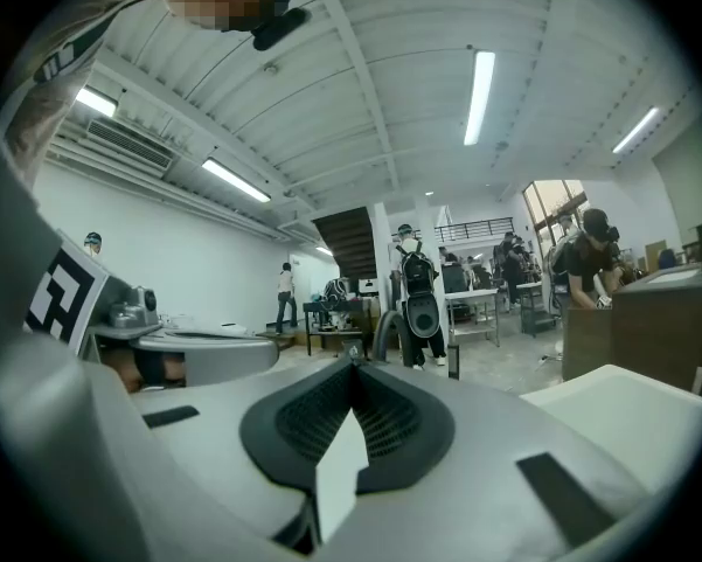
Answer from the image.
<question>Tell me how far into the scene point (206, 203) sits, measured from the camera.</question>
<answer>227 centimetres</answer>
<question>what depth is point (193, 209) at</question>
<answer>231 centimetres</answer>
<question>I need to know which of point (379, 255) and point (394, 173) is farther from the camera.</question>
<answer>point (379, 255)</answer>
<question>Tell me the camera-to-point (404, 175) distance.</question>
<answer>266 centimetres</answer>
